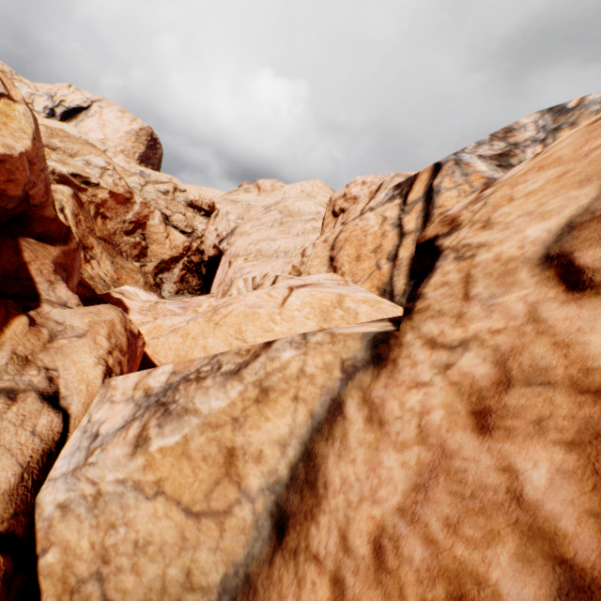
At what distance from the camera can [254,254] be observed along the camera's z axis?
20125mm

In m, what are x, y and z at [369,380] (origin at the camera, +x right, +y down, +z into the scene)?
(0.99, 1.15, 4.30)

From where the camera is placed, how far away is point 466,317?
3455 mm

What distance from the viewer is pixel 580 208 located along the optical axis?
3.09m

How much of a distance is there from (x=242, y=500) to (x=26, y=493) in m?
3.61

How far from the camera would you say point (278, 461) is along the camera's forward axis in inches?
174

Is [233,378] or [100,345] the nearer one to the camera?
[233,378]

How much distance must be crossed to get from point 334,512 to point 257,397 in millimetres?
2049

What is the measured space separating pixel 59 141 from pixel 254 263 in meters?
28.4

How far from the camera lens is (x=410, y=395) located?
3.42 metres

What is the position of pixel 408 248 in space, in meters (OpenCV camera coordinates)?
(4.11, -1.99, 11.50)

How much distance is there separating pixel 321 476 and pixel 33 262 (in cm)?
941

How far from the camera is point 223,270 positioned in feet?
71.3

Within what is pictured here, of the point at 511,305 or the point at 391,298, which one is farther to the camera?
the point at 391,298

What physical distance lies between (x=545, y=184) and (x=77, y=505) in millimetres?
8326

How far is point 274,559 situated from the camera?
3900mm

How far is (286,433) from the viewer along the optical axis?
14.8 ft

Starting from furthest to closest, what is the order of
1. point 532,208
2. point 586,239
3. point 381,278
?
point 381,278 → point 532,208 → point 586,239

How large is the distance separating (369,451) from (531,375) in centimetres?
184

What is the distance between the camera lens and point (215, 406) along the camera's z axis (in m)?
5.01

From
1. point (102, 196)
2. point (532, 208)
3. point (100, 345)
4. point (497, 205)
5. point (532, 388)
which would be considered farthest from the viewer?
point (102, 196)

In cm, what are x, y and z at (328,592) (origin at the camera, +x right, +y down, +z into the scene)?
(26, 273, 282)

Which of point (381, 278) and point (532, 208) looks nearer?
point (532, 208)
